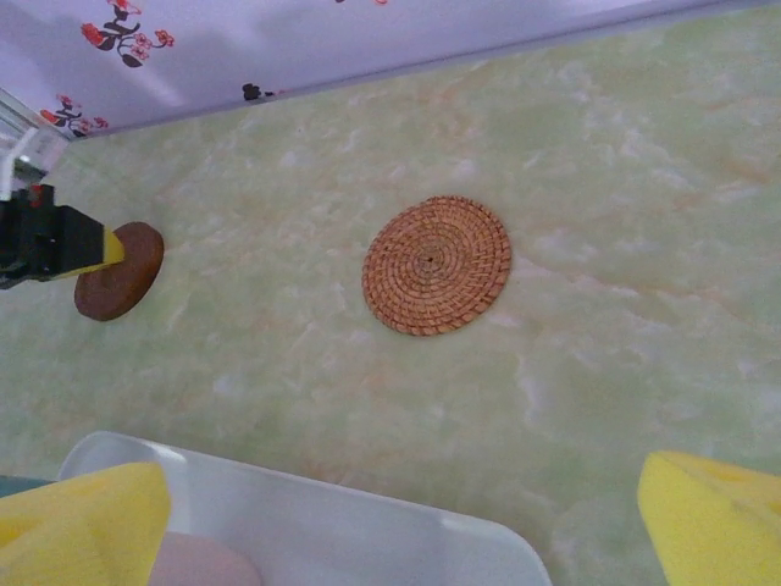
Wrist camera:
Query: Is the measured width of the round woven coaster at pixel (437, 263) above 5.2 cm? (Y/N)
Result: Y
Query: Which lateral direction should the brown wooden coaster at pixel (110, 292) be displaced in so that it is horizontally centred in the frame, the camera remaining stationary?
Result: right
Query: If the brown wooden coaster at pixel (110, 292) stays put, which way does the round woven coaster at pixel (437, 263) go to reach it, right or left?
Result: left
